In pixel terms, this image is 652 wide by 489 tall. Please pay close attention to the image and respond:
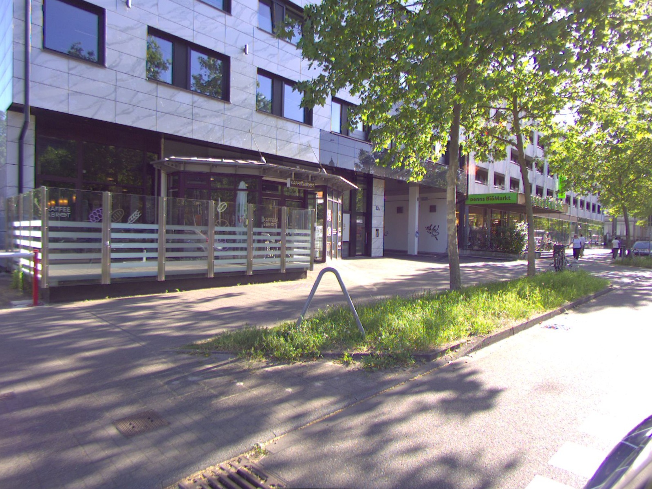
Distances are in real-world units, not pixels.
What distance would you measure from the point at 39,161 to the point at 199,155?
15.5 ft

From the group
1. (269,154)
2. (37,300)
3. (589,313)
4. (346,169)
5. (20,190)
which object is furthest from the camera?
(346,169)

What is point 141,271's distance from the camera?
8.60m

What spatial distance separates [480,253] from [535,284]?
1787 centimetres

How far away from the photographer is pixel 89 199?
850 inches

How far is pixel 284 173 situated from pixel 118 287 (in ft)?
25.4

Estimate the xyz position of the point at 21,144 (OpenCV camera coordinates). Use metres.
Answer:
(-8.08, -2.55, 10.35)

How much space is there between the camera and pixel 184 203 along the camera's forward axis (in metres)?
13.2

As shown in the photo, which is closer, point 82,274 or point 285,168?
point 82,274

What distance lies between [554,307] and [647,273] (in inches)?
519

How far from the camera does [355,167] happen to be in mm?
19180

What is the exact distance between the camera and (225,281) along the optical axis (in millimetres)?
10273

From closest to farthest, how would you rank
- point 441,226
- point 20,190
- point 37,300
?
1. point 37,300
2. point 20,190
3. point 441,226

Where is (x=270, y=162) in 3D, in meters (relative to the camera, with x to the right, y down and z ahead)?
(-2.01, -2.86, 14.52)

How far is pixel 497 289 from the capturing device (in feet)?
29.6

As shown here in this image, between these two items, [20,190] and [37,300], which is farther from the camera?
[20,190]

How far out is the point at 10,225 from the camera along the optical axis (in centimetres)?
988

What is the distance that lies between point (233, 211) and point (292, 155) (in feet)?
13.0

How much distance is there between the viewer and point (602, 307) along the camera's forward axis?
29.9ft

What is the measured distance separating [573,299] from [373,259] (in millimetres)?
10186

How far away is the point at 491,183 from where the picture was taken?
36.7 meters

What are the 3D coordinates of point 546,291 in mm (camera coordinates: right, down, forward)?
(4979, 1022, 9381)

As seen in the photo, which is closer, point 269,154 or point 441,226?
point 269,154
